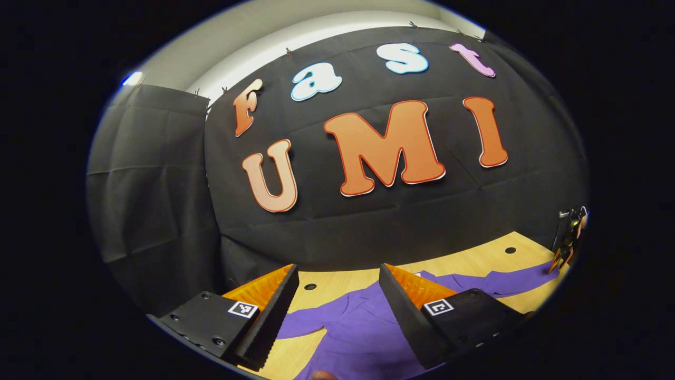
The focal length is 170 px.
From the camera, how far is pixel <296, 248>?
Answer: 30.1 inches
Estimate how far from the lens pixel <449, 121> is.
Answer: 17.9 inches
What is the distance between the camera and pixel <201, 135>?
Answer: 31.7 inches
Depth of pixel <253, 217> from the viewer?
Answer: 31.2 inches
